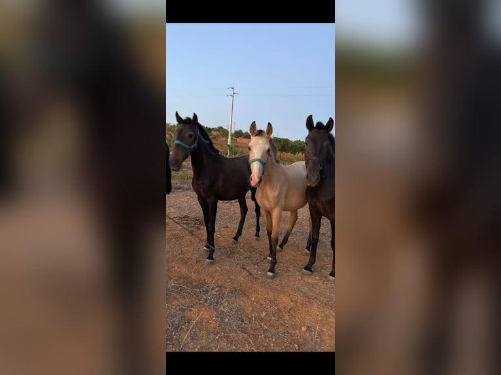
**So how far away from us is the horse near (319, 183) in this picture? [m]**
3.19 meters

